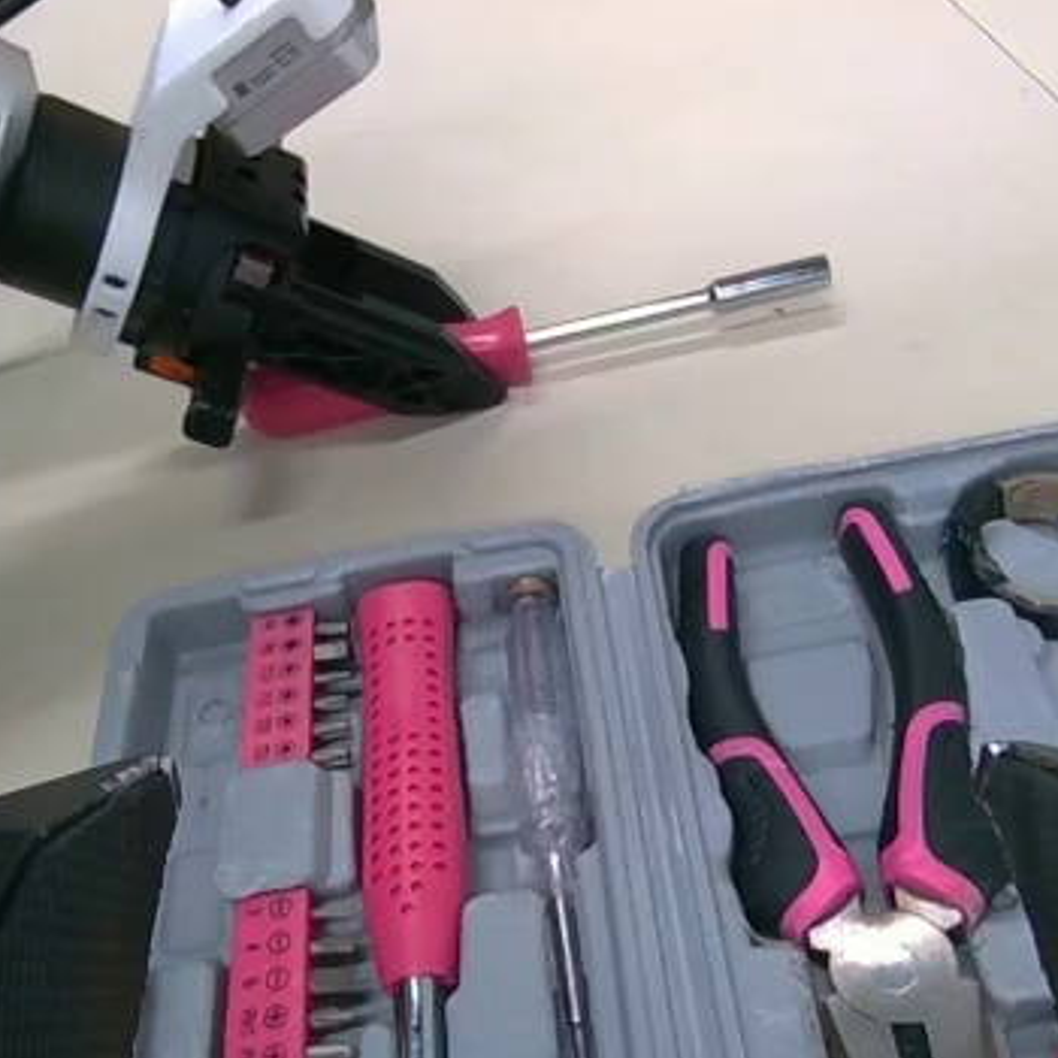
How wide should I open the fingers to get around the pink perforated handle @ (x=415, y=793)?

21mm

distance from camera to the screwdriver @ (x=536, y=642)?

268mm

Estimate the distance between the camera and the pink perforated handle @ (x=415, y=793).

247mm

